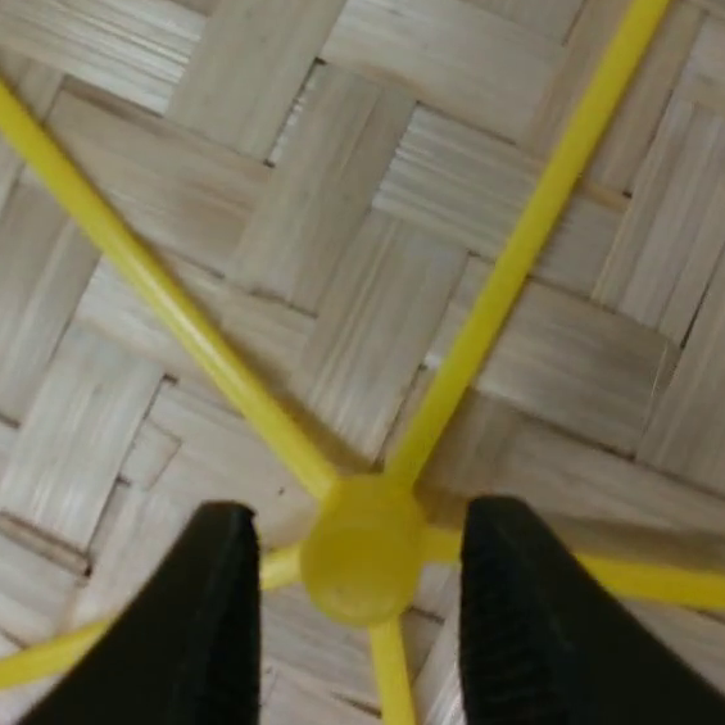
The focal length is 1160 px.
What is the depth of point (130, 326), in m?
0.155
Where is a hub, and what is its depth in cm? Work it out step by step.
Position in the image: (361, 549)
Edges: (335, 618), (399, 486)
Size in the image = √((399 − 335)² + (618 − 486)²) = 147 px
Real size ≈ 1.7 cm
Depth = focal length × real size / size in the image = 1160 × 1.7 / 147 = 13.4 cm
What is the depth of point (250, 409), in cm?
14.9
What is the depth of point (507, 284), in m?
0.147
